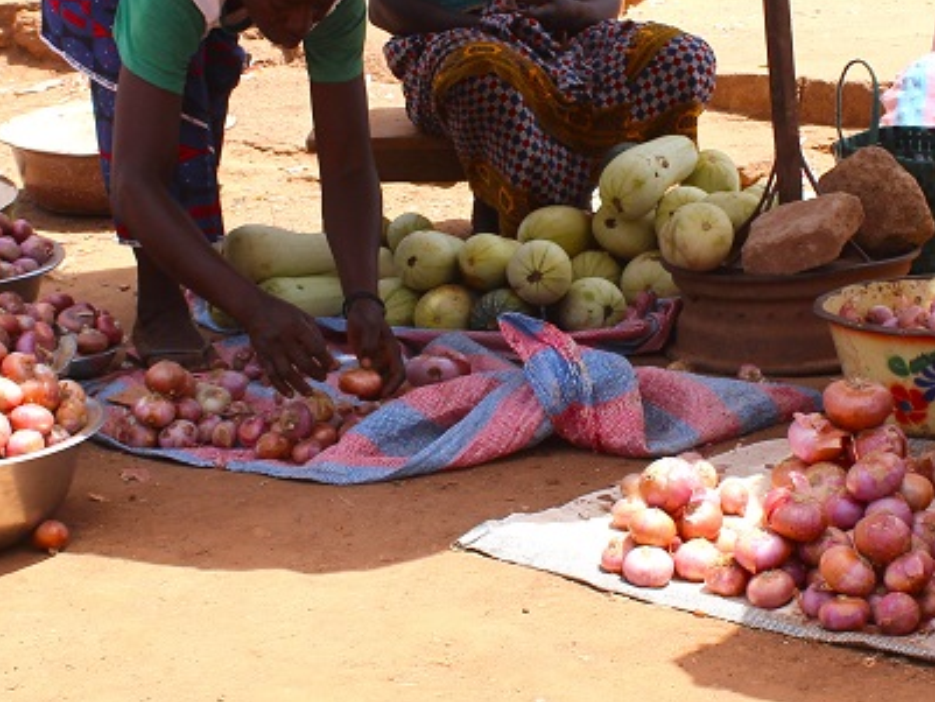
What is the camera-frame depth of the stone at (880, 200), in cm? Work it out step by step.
Edge pixels: (853, 152), (916, 249)
Physical span parallel to the image plane ~ 24.3 cm
Apparent span = sqrt((916 - 853)**2 + (249 - 152)**2) = 116 px
Focal length ~ 2160 px
Depth = focal length * physical span / apparent span = 2160 * 24.3 / 116 = 452.5 cm
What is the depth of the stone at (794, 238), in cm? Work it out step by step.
Edge pixels: (740, 250), (862, 221)
Physical span parallel to the image plane ~ 26.1 cm
Apparent span = sqrt((862 - 740)**2 + (250 - 221)**2) = 125 px
Depth = focal length * physical span / apparent span = 2160 * 26.1 / 125 = 451.0 cm
